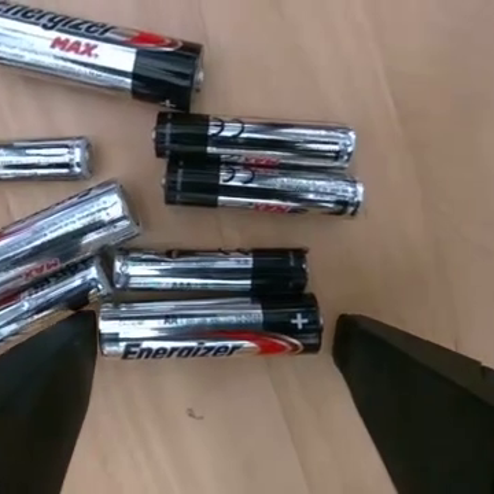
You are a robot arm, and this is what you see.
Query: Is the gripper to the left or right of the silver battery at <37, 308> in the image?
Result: Right.
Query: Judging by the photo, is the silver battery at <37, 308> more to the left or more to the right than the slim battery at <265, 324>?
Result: Left.
